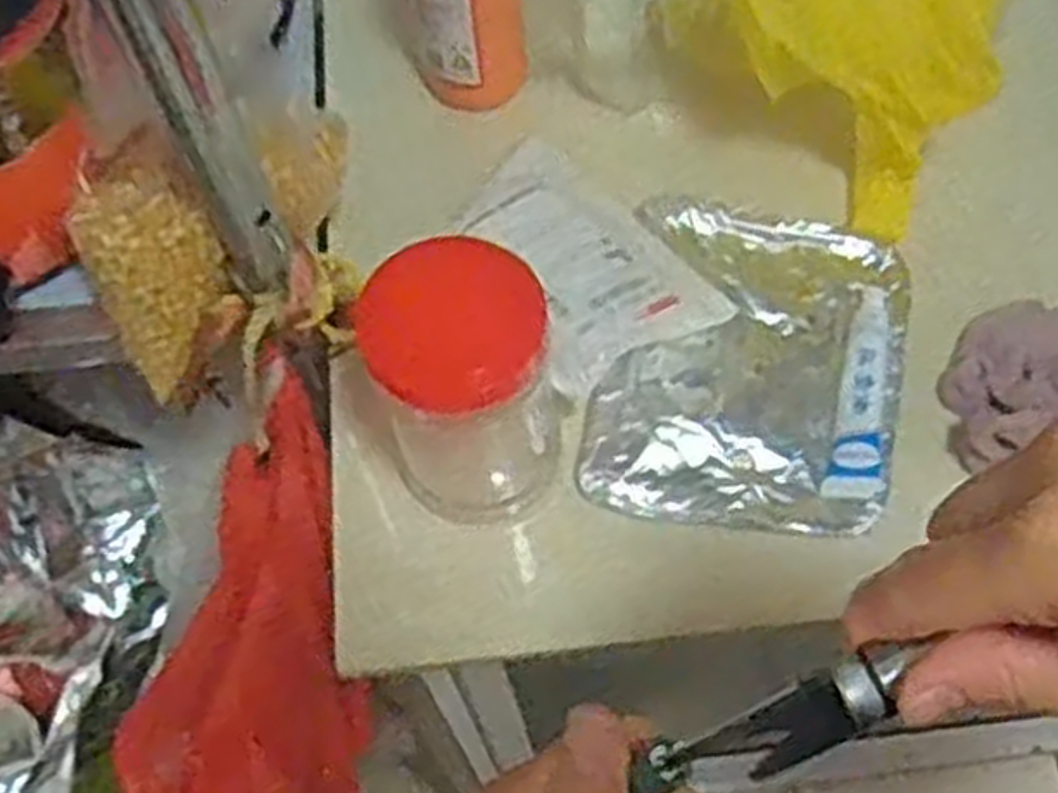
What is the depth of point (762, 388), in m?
0.712
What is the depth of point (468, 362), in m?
0.599
